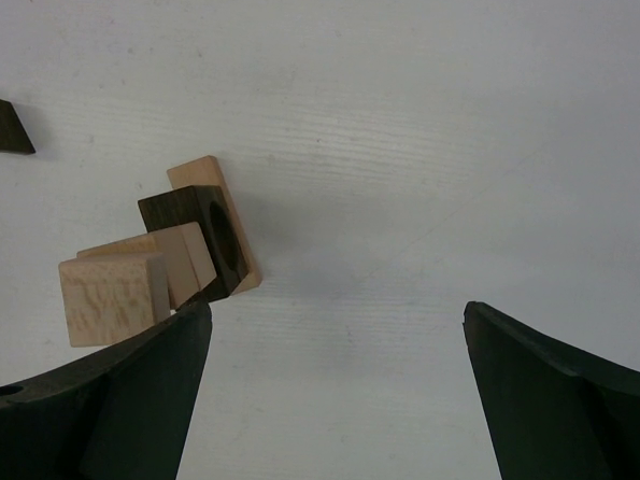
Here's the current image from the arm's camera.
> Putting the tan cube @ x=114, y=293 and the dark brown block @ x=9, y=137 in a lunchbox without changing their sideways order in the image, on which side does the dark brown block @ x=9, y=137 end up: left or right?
left
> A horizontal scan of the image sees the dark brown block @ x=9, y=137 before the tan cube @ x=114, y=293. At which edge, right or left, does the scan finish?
right
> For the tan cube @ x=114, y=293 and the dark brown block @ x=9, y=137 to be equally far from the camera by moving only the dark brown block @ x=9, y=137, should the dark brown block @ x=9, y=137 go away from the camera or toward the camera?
toward the camera
